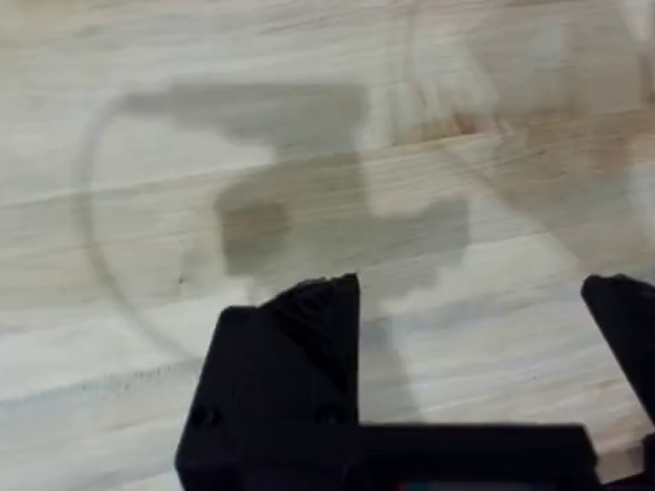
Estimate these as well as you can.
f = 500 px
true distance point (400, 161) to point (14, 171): 27.6 cm.
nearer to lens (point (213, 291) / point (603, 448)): Point (213, 291).
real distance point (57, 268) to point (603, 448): 51.0 cm.
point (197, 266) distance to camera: 38.6 cm.
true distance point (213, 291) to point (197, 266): 2.3 cm.
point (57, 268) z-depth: 37.3 cm.
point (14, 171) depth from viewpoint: 35.8 cm.
